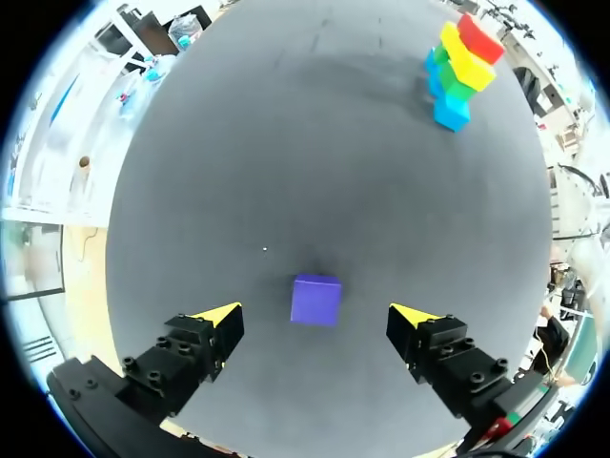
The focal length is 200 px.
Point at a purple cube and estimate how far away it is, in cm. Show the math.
Position in the image: (316, 293)
Endpoints: (293, 297), (338, 302)
Span in pixels = √((338 − 293)² + (302 − 297)²) = 45 px
True span ≈ 3.0 cm
Depth = focal length × true span ÷ span in pixels = 200 × 3.0 ÷ 45 = 13.3 cm
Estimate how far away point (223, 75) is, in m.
0.165
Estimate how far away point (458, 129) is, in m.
0.153
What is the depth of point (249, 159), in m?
0.160
